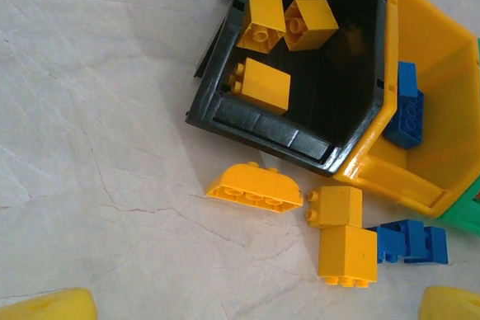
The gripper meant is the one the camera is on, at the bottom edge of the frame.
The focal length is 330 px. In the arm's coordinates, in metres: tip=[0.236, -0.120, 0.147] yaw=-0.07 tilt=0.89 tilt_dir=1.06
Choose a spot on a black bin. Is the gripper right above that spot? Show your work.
Black bin: pixel (267, 132)
Going straight down, the gripper lands at: (158, 298)
Offset right in the picture: about 0.057 m
Offset up in the picture: about 0.110 m
Picture right, in the arm's axes = (cos(yaw), sin(yaw)) = (cos(-0.07), sin(-0.07)) = (0.998, -0.070)
Picture up, in the arm's axes = (-sin(yaw), cos(yaw)) = (0.070, 0.998)
Move = offset right * picture right + offset up * picture up = 0.057 * (0.998, -0.070) + 0.110 * (0.070, 0.998) = (0.065, 0.106) m
Goal = tip + move = (0.236, -0.120) + (0.065, 0.106) = (0.301, -0.014) m
Distance to move = sqrt(0.065^2 + 0.106^2) = 0.124 m
Lined up (within 0.02 m)? 0.124 >= 0.02, so no
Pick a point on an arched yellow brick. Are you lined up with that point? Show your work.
Arched yellow brick: pixel (255, 188)
Going straight down, the gripper lands at: (158, 298)
Offset right in the picture: about 0.050 m
Offset up in the picture: about 0.070 m
Picture right, in the arm's axes = (cos(yaw), sin(yaw)) = (cos(-0.07), sin(-0.07)) = (0.998, -0.070)
Picture up, in the arm's axes = (-sin(yaw), cos(yaw)) = (0.070, 0.998)
Move = offset right * picture right + offset up * picture up = 0.050 * (0.998, -0.070) + 0.070 * (0.070, 0.998) = (0.055, 0.066) m
Goal = tip + move = (0.236, -0.120) + (0.055, 0.066) = (0.291, -0.054) m
Distance to move = sqrt(0.055^2 + 0.066^2) = 0.086 m
Lined up (within 0.02 m)? 0.086 >= 0.02, so no
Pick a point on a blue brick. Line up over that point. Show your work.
Blue brick: pixel (405, 107)
Going straight down, the gripper lands at: (158, 298)
Offset right in the picture: about 0.220 m
Offset up in the picture: about 0.179 m
Picture right, in the arm's axes = (cos(yaw), sin(yaw)) = (cos(-0.07), sin(-0.07)) = (0.998, -0.070)
Picture up, in the arm's axes = (-sin(yaw), cos(yaw)) = (0.070, 0.998)
Move = offset right * picture right + offset up * picture up = 0.220 * (0.998, -0.070) + 0.179 * (0.070, 0.998) = (0.232, 0.163) m
Goal = tip + move = (0.236, -0.120) + (0.232, 0.163) = (0.468, 0.043) m
Distance to move = sqrt(0.232^2 + 0.163^2) = 0.284 m
Lined up before the move (within 0.02 m)? 0.284 >= 0.02, so no
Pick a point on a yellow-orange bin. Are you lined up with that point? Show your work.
Yellow-orange bin: pixel (444, 161)
Going straight down, the gripper lands at: (158, 298)
Offset right in the picture: about 0.238 m
Offset up in the picture: about 0.118 m
Picture right, in the arm's axes = (cos(yaw), sin(yaw)) = (cos(-0.07), sin(-0.07)) = (0.998, -0.070)
Picture up, in the arm's axes = (-sin(yaw), cos(yaw)) = (0.070, 0.998)
Move = offset right * picture right + offset up * picture up = 0.238 * (0.998, -0.070) + 0.118 * (0.070, 0.998) = (0.246, 0.101) m
Goal = tip + move = (0.236, -0.120) + (0.246, 0.101) = (0.482, -0.019) m
Distance to move = sqrt(0.246^2 + 0.101^2) = 0.266 m
Lined up (within 0.02 m)? 0.266 >= 0.02, so no
